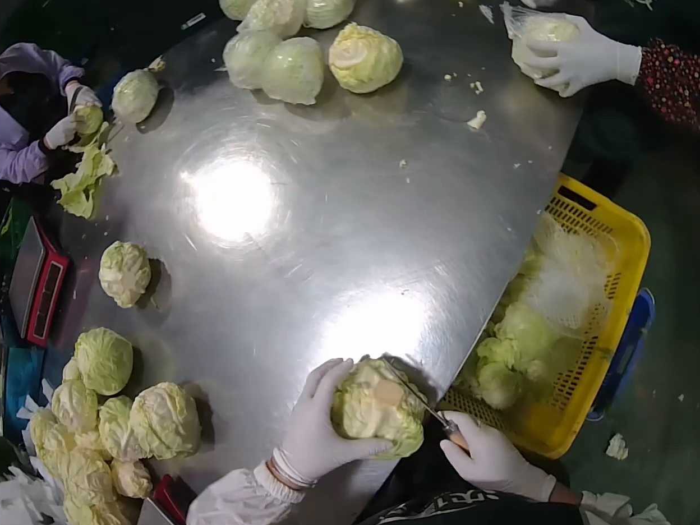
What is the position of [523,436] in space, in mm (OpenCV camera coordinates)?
(399, 425, 675)

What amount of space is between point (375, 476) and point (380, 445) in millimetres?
173

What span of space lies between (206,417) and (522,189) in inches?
27.33

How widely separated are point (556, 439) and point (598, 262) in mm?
513

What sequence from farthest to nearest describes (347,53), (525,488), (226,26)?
(226,26), (347,53), (525,488)

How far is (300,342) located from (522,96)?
1.901 feet

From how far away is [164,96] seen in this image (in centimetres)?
85.7

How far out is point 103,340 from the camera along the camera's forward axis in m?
0.587

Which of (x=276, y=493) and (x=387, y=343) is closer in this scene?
(x=276, y=493)

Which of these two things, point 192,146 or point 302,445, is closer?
point 302,445

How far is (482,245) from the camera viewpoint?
18.79 inches

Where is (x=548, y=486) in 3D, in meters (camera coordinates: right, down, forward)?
(0.213, 0.262, 0.284)

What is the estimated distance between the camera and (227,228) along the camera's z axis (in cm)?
61.4

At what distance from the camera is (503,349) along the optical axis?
794mm

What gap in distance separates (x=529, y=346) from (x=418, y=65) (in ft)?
2.393

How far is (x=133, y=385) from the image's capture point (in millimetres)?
622

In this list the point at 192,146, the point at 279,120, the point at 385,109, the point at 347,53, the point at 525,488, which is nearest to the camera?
the point at 525,488

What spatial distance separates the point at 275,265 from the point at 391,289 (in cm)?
19.6

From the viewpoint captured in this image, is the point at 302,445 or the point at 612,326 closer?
the point at 302,445

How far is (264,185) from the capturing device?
610 mm

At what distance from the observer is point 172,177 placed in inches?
28.07

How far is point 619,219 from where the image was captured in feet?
2.170

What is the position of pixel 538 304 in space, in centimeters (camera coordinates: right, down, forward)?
(41.6, 9.6, 68.4)
